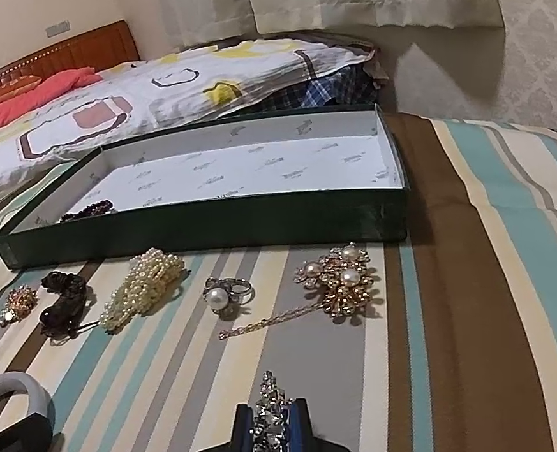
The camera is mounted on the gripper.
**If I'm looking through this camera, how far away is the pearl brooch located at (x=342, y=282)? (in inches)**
Approx. 7.1 inches

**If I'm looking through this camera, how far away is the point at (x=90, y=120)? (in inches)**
Approx. 30.4 inches

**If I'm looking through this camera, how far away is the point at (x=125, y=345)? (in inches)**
Approx. 7.2 inches

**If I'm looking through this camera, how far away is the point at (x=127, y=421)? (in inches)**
Approx. 5.6 inches

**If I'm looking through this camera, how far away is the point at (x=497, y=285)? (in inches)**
Approx. 7.0 inches

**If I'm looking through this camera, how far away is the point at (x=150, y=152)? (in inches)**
Approx. 17.4 inches

